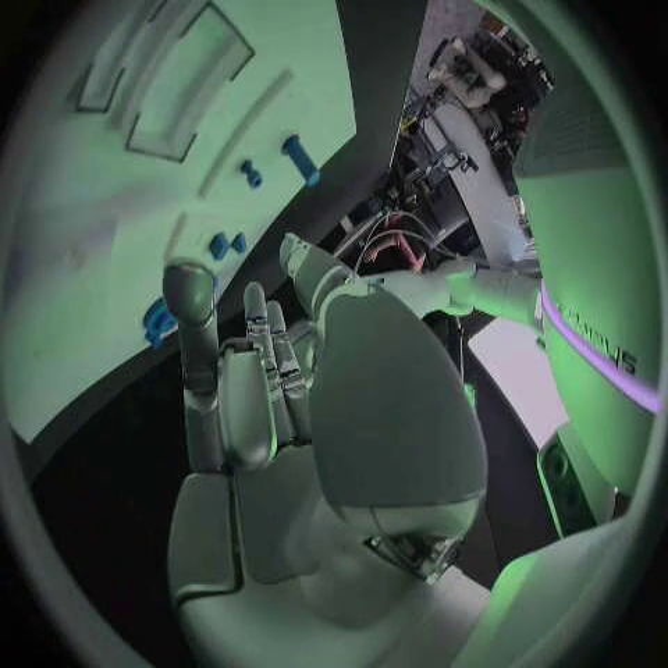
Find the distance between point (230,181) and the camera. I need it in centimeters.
13.4cm
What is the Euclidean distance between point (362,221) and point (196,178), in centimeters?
169.3cm
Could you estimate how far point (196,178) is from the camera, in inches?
4.2in
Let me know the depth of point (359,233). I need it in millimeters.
1624mm
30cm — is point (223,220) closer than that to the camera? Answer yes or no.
yes
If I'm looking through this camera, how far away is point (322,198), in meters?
0.351m
